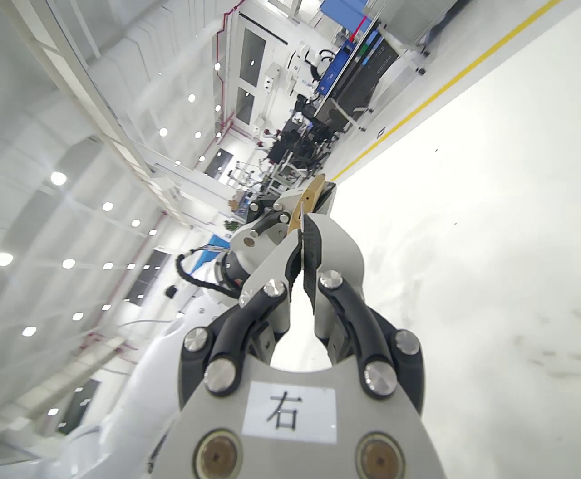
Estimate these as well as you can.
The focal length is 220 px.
Question: Quick one: depth of the brass padlock located at (315,191)?
Options: 15.9 centimetres | 26.1 centimetres
Answer: 15.9 centimetres

Question: Please estimate how far the brass padlock located at (315,191) lies from the surface at (407,270).
Options: 39.3 centimetres | 18.3 centimetres
Answer: 18.3 centimetres

Question: What distance is the surface at (407,270) from the camera at?
Options: 18.6 centimetres | 26.7 centimetres | 9.0 centimetres | 12.9 centimetres
Answer: 26.7 centimetres

Question: How far do you reckon the surface at (363,208) is from the surface at (410,368)?
Options: 39.8 centimetres | 10.7 centimetres | 76.8 centimetres | 20.7 centimetres
Answer: 39.8 centimetres

Question: How far away does the surface at (79,193) sit from the point where this was shot?
Options: 167.1 centimetres | 315.4 centimetres | 595.1 centimetres
Answer: 315.4 centimetres

Question: Which would the camera see as farther away: the surface at (441,268) or the surface at (510,432)?
Options: the surface at (510,432) | the surface at (441,268)
Answer: the surface at (441,268)

